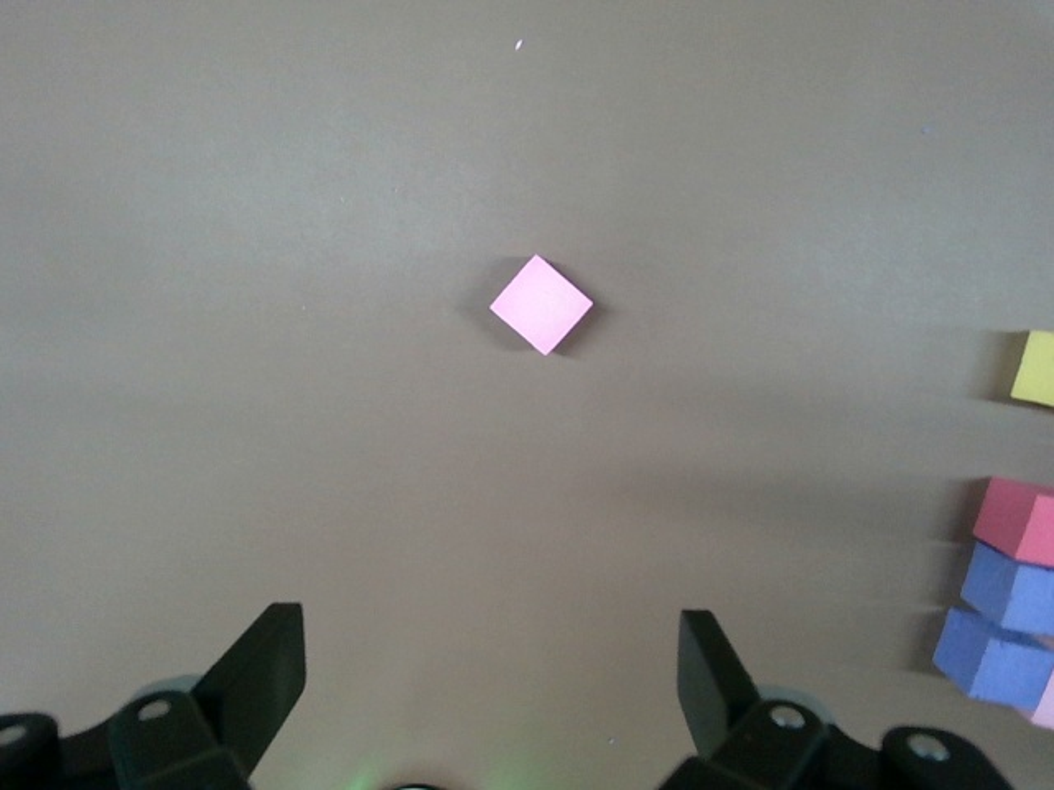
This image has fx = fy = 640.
From the image, the width of the pink-looking cube located at (539, 303) is estimated at 6.3 cm.
From the viewpoint of this photo, the pink-looking cube located at (539, 303) is 53.3 cm away.
The actual distance between the pink block located at (1015, 519) and the pink-looking cube located at (539, 303) is close to 46.4 cm.
